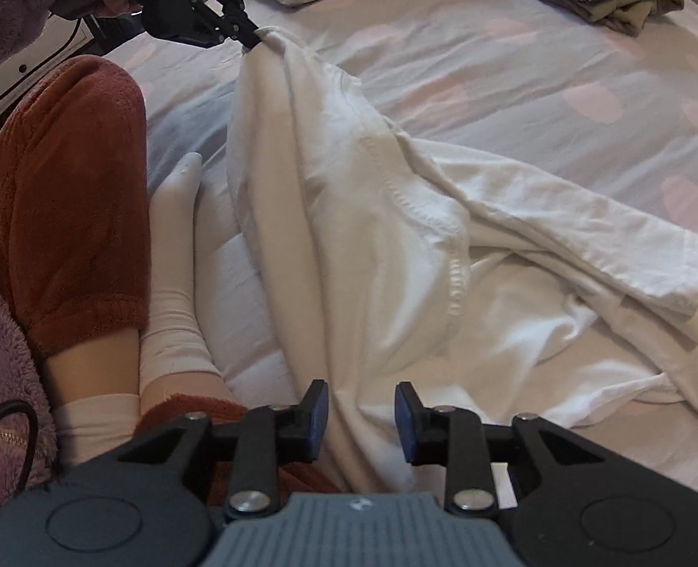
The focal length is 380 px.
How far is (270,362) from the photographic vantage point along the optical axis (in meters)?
0.27

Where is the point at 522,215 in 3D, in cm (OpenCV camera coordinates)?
(11.4, -4.6, 23.1)

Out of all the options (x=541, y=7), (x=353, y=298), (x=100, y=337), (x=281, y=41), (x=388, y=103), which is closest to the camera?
(x=353, y=298)

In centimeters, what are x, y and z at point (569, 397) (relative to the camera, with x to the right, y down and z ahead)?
(13.9, 7.1, 20.4)

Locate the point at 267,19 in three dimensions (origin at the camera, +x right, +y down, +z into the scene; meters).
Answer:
(-0.125, -0.399, 0.467)

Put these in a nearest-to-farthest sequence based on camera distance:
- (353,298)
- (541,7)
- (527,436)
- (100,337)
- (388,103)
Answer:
(527,436) → (353,298) → (100,337) → (388,103) → (541,7)

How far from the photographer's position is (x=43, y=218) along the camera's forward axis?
0.19 meters

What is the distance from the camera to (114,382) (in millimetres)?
213

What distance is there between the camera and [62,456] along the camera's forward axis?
178 mm

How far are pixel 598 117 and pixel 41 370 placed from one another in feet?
1.70

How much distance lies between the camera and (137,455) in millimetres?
66

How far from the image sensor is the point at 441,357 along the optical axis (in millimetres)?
188

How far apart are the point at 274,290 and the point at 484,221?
14.5 cm

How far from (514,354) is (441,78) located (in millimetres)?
283

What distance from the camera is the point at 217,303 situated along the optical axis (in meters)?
0.30

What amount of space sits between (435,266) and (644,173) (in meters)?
0.26

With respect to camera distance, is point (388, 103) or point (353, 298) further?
point (388, 103)

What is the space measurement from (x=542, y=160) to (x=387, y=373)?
23.7cm

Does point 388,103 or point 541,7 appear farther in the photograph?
point 541,7

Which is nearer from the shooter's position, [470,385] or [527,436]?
[527,436]

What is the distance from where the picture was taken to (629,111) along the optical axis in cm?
29.6

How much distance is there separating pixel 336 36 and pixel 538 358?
0.43 meters

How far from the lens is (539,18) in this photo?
1.257 feet
